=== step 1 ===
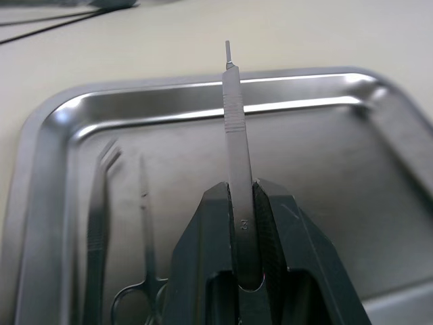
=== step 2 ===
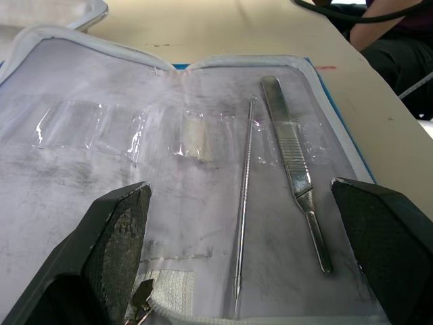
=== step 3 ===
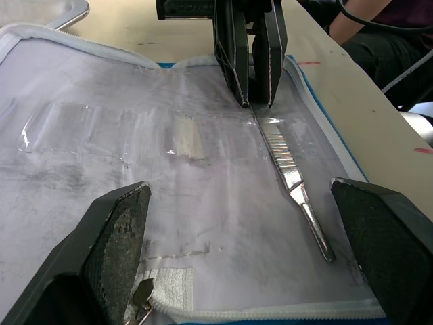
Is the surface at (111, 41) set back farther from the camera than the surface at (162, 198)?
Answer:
yes
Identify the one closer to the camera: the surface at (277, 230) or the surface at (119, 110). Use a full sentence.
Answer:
Comparing the surface at (277, 230) with the surface at (119, 110), the nearer to the camera is the surface at (277, 230).
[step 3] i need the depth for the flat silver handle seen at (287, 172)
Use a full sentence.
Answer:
The flat silver handle seen at (287, 172) lies at roughly 108 millimetres from the camera.
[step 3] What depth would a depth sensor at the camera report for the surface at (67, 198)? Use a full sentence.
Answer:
The image puts the surface at (67, 198) at a depth of 94 millimetres.
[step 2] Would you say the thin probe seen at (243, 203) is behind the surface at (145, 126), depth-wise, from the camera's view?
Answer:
no
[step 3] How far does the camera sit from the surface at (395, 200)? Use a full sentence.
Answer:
Seen from the camera, the surface at (395, 200) lies at a depth of 71 millimetres.
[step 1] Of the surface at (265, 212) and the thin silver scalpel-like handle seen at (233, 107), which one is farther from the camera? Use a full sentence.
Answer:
Comparing the thin silver scalpel-like handle seen at (233, 107) with the surface at (265, 212), the object at greater depth is the thin silver scalpel-like handle seen at (233, 107).
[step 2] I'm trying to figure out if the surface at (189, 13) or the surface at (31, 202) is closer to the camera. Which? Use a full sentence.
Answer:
Comparing how far the surface at (189, 13) and the surface at (31, 202) are from the camera, the nearer is the surface at (31, 202).
